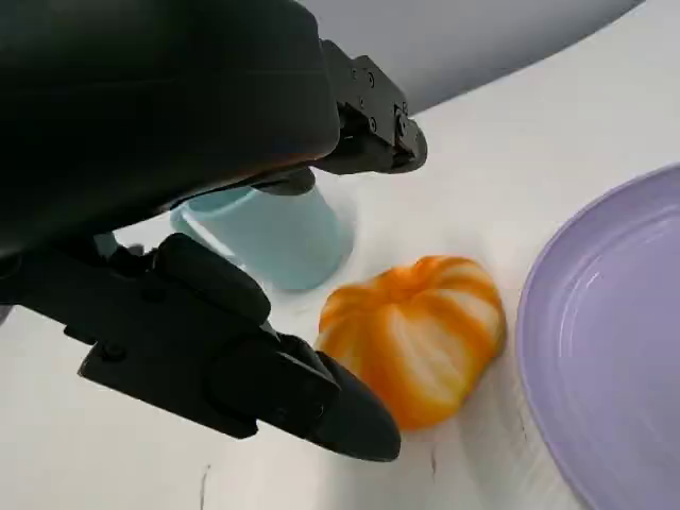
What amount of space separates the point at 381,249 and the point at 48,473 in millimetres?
317

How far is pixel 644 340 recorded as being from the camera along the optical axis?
188mm

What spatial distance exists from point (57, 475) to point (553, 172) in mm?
429

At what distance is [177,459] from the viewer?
0.907 ft

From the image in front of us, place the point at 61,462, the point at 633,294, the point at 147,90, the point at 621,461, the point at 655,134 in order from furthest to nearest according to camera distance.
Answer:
1. the point at 61,462
2. the point at 655,134
3. the point at 633,294
4. the point at 621,461
5. the point at 147,90

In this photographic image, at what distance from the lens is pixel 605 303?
20.4cm

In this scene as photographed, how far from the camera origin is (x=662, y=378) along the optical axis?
17.7cm

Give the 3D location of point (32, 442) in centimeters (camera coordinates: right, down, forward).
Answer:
(-27.3, 16.3, 36.1)

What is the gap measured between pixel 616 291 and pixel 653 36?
0.780 feet

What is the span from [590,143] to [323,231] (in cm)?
18.9

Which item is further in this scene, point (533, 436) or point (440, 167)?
point (440, 167)

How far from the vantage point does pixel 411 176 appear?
34.3 centimetres

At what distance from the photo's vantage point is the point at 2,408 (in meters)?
0.417

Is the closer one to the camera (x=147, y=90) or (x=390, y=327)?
(x=147, y=90)

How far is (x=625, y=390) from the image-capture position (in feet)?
0.590

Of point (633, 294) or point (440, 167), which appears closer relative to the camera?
point (633, 294)

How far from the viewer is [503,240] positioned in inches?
10.36

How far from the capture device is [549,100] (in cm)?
32.3

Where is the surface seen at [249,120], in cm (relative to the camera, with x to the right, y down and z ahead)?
(-1.5, -2.2, 6.7)

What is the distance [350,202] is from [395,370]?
0.203 meters

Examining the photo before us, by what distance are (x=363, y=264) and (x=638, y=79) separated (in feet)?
0.773

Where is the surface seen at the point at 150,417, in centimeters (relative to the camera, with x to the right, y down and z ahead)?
(-14.7, 12.1, 31.2)

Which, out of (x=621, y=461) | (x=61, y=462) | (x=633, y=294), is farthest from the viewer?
(x=61, y=462)
